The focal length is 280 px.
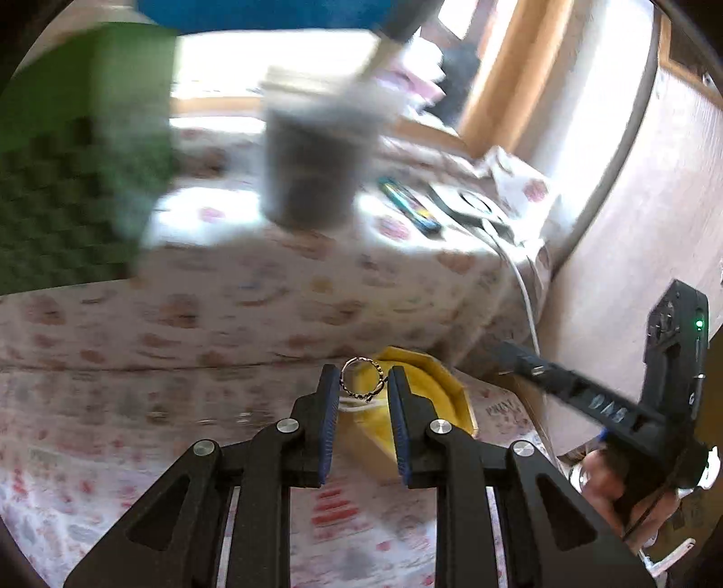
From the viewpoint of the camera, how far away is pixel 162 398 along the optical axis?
0.194 m

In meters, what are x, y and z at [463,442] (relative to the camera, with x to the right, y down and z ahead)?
(0.029, 0.039, 0.067)

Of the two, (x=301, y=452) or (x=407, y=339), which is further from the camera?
(x=407, y=339)

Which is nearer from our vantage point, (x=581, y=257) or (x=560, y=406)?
(x=581, y=257)

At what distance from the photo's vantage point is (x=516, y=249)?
25.7 centimetres

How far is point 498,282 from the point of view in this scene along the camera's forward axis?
252 millimetres

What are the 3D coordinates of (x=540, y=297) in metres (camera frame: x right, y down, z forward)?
(0.207, -0.005, 0.270)

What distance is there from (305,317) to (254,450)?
160mm

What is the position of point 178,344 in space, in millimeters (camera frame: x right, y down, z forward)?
(-151, 35, 194)

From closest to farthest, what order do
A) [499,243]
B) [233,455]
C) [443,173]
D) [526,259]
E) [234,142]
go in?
[233,455] < [234,142] < [499,243] < [526,259] < [443,173]

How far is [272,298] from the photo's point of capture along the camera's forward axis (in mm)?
192

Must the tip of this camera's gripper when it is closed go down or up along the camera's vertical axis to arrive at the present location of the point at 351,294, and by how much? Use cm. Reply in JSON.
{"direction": "up", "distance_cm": 4.1}

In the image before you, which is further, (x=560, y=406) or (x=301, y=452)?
(x=560, y=406)

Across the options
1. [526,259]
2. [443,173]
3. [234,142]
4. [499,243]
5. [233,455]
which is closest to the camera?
[233,455]

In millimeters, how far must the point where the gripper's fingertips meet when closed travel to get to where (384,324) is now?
136

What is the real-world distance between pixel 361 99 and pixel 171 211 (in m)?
0.141

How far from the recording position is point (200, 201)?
0.165 meters

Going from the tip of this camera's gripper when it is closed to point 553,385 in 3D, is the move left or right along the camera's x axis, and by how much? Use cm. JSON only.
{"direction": "right", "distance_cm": 10.7}

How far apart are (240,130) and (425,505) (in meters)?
0.358

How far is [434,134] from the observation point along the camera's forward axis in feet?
0.942

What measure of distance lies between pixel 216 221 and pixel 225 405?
157mm

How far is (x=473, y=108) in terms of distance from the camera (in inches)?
10.68

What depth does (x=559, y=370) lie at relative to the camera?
122mm

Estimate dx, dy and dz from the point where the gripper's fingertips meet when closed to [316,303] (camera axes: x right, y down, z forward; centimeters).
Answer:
(-3.2, -3.4, 7.9)

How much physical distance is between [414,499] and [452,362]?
177 millimetres

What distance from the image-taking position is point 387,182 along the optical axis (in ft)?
0.812

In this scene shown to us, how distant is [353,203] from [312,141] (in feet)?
0.198
